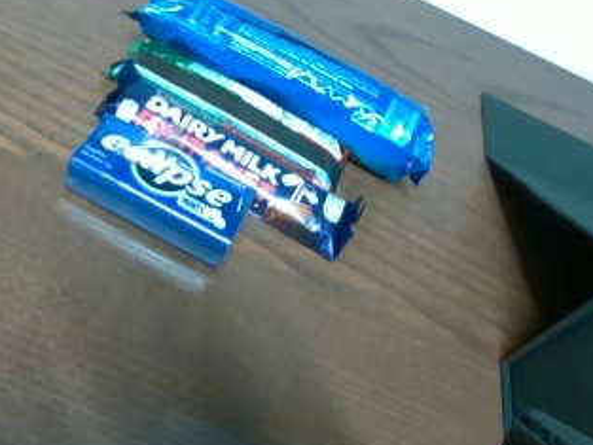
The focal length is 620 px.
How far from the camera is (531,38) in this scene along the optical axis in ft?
1.917

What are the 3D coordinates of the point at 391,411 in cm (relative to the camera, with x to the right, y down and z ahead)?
(3.9, 8.1, 26.9)

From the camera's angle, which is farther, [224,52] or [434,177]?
[434,177]

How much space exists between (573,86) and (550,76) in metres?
0.023

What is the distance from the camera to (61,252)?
0.801 ft

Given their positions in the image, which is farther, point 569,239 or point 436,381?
point 569,239

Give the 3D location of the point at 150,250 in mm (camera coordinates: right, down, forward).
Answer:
(-64, 12, 265)

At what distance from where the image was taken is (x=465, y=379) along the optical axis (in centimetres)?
29.9

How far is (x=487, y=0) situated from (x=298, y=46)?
0.301 m

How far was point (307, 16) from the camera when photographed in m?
0.454

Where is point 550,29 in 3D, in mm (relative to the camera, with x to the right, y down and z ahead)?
(222, -172, 579)

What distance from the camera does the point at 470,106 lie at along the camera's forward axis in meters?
0.468

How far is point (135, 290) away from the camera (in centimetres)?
24.9

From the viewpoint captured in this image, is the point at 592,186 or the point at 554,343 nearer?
the point at 554,343

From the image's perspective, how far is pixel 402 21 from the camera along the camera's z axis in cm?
51.3

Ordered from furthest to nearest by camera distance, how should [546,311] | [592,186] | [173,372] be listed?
[592,186], [546,311], [173,372]

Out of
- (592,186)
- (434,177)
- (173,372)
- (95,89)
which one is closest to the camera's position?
(173,372)

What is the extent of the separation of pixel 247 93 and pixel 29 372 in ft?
0.604

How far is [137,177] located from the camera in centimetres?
25.9

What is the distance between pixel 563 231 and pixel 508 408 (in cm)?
15.7

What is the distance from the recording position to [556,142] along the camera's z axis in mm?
482

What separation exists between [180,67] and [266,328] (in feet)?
0.484

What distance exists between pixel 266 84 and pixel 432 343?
157 mm
